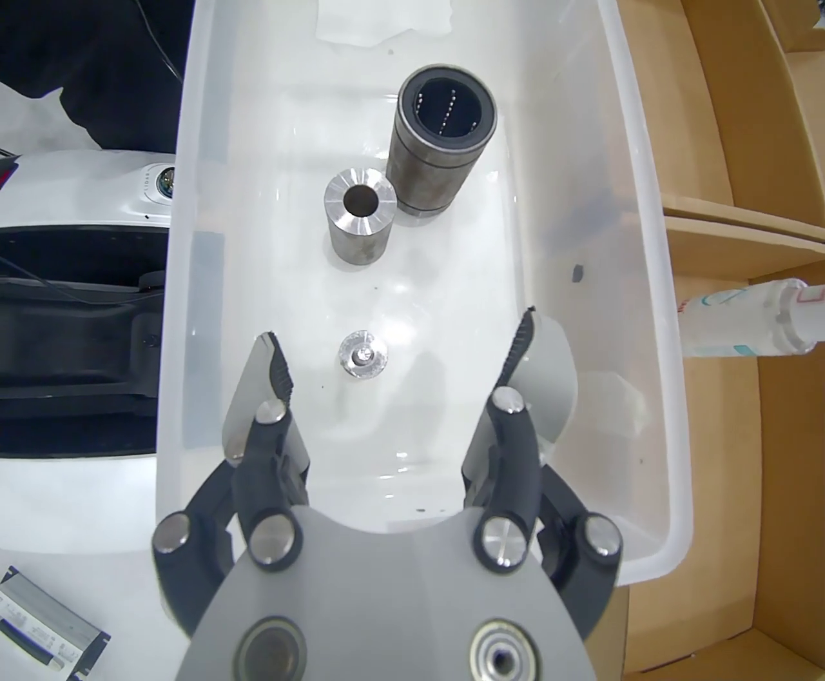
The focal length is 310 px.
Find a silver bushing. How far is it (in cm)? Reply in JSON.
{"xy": [359, 222], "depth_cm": 15.9}
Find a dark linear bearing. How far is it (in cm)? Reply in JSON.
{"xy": [441, 137], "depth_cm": 14.8}
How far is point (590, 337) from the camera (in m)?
0.160
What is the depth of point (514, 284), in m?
0.221
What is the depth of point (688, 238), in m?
0.171
